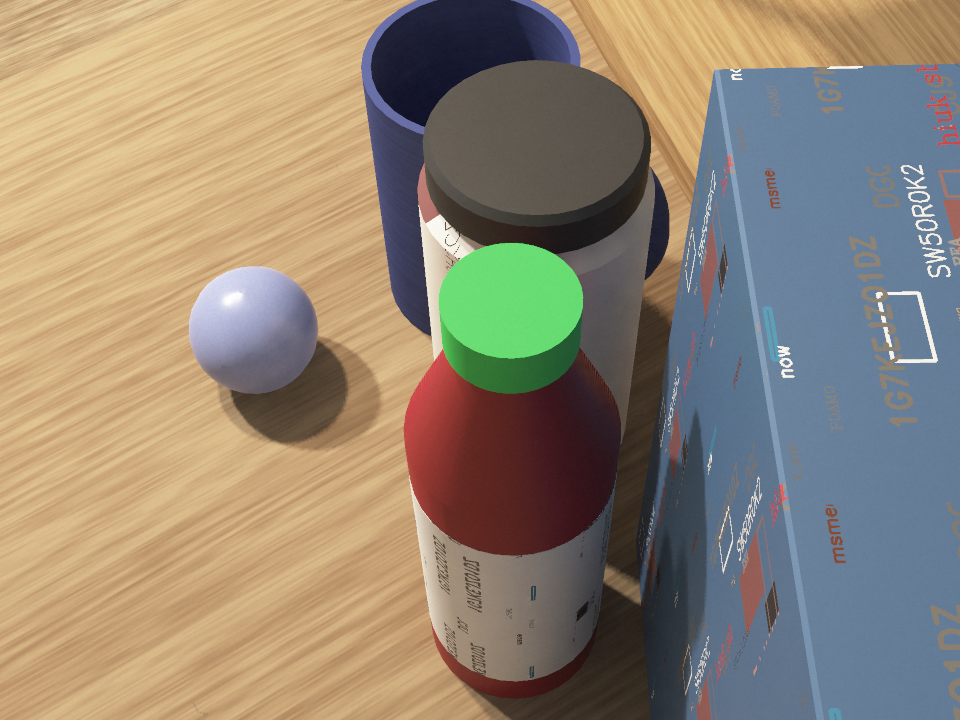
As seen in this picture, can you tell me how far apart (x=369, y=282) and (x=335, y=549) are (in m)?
0.111

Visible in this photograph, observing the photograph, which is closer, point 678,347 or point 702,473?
point 702,473

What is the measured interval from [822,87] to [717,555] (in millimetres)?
93

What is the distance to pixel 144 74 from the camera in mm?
544

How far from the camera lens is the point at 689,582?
291 millimetres

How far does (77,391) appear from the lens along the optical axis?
0.452 m

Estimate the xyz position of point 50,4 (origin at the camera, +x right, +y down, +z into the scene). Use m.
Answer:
(-0.622, -0.515, 1.833)

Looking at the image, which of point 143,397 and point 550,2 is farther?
point 550,2

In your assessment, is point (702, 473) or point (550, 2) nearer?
point (702, 473)

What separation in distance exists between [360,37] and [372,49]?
166 millimetres

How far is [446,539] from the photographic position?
0.308 meters

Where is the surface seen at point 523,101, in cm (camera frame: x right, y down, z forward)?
(1.1, -6.7, 32.9)

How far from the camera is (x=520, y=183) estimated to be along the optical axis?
0.313m

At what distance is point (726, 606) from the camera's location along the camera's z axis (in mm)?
242

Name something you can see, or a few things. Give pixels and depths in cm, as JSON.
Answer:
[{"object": "bottle", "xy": [512, 474], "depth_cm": 28.1}]

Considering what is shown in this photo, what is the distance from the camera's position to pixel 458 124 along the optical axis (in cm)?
32.5

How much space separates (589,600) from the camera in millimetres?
349

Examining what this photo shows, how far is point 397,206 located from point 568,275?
6.17 inches
